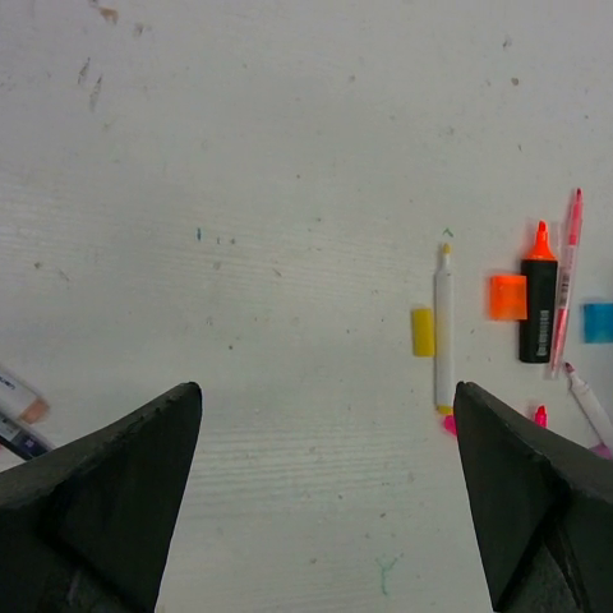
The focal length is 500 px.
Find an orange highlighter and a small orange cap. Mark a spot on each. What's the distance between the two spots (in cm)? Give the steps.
Orange highlighter: at (539, 264), depth: about 34.5 cm
Small orange cap: at (508, 287), depth: about 34.0 cm
Difference across the image: about 2.8 cm
Depth difference = 34.5 - 34.0 = 0.5 cm
Distance = sqrt(difference across the image^2 + depth difference^2) = sqrt(2.8^2 + 0.5^2) = 2.8 cm
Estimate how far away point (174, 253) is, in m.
0.264
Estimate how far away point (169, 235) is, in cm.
26.3
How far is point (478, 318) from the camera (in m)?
0.343
